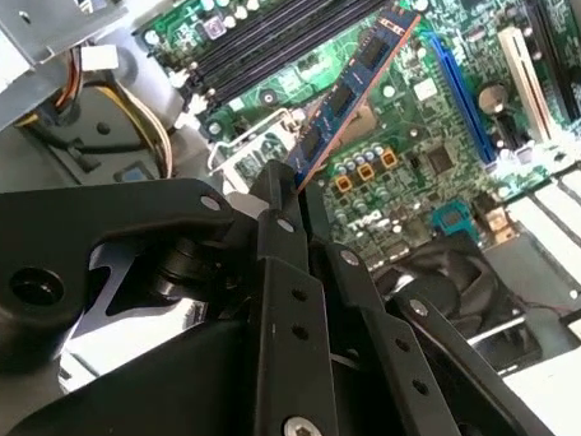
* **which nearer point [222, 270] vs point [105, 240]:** point [105, 240]
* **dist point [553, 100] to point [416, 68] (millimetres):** 101
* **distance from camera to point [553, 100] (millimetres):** 354
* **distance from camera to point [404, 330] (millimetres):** 97
